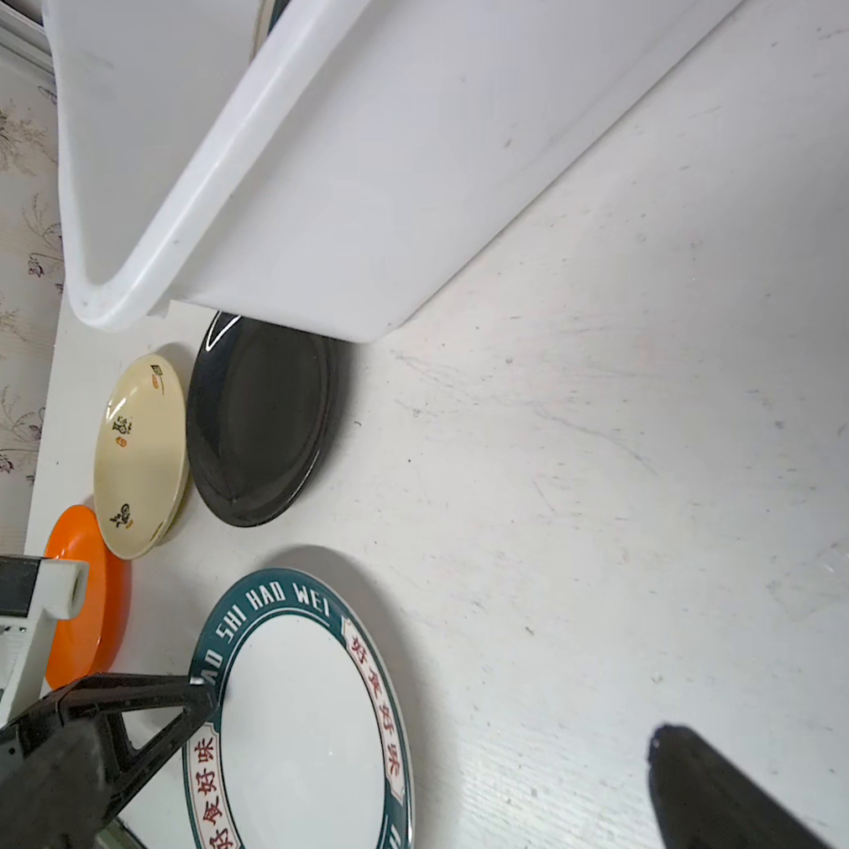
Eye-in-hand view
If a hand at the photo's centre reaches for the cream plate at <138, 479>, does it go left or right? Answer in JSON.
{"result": "left"}
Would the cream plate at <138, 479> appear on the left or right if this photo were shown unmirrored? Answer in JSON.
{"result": "left"}
